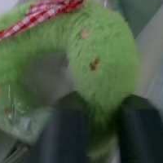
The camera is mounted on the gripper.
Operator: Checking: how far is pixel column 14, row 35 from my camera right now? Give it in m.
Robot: about 0.106 m
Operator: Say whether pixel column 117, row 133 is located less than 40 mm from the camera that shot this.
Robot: no
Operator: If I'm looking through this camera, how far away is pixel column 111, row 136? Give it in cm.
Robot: about 9.1 cm
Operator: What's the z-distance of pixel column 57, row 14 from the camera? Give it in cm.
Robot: about 10.3 cm
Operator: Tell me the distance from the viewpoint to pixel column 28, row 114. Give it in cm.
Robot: about 10.3 cm
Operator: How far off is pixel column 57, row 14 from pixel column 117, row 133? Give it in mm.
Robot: about 43 mm
